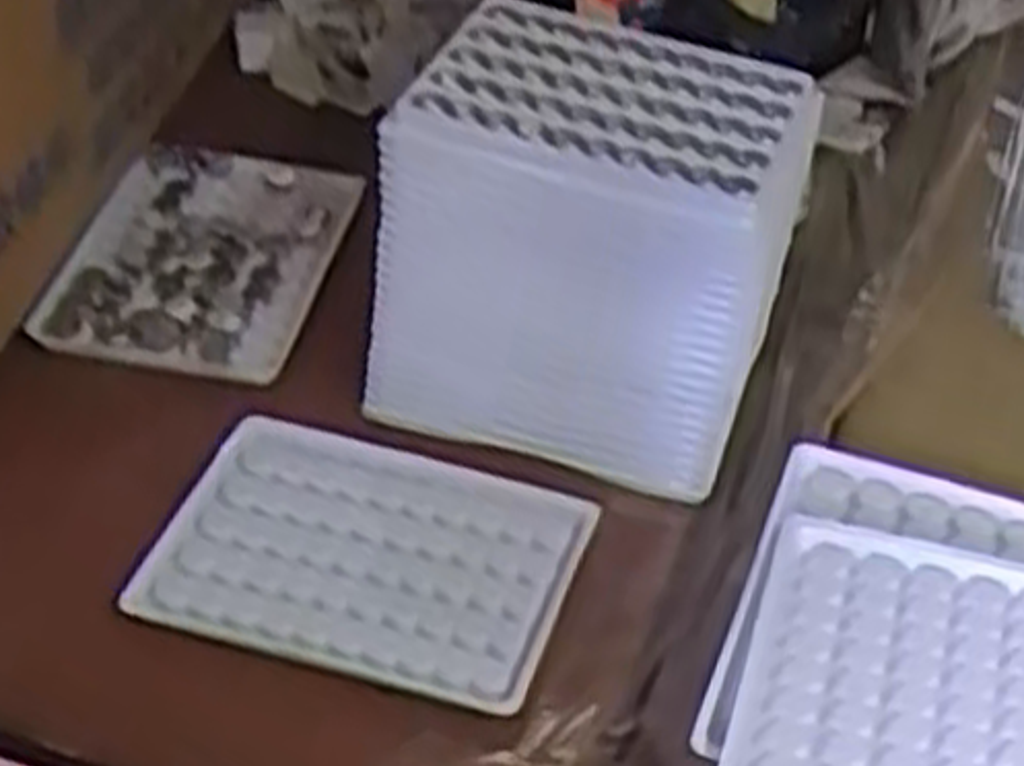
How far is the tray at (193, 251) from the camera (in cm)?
63.1
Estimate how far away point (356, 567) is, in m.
0.53
